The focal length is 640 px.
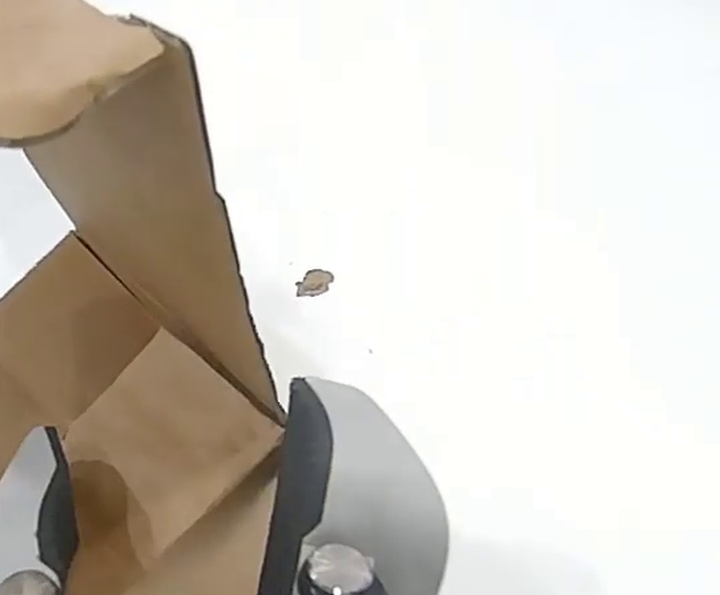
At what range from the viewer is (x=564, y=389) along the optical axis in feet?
0.718

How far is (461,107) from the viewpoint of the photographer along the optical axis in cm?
28.3

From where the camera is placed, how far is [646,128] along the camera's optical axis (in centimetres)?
26.8

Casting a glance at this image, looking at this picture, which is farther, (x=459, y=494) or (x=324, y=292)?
(x=324, y=292)

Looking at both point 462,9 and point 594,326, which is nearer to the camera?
point 594,326

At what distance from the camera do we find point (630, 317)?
230mm

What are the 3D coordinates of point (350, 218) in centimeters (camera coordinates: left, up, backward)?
(0.5, 2.7, -26.0)

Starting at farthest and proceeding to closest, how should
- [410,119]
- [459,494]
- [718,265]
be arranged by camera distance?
1. [410,119]
2. [718,265]
3. [459,494]

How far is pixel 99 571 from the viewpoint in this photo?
121mm

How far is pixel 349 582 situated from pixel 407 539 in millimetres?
15

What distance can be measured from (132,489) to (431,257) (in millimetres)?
149

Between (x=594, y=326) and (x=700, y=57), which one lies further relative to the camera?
(x=700, y=57)

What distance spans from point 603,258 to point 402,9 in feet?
0.489

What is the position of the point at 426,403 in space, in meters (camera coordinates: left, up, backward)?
(-0.020, -0.037, -0.219)

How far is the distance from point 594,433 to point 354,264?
3.82 inches

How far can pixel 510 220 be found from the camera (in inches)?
9.96

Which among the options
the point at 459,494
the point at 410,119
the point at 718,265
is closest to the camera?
the point at 459,494

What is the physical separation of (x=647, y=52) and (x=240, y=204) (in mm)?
166

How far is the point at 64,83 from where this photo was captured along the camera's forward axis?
0.069 metres

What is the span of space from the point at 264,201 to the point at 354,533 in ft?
0.642

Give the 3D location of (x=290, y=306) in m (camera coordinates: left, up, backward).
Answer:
(0.026, -0.006, -0.242)

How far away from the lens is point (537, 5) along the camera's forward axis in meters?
0.307

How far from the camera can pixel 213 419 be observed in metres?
0.135
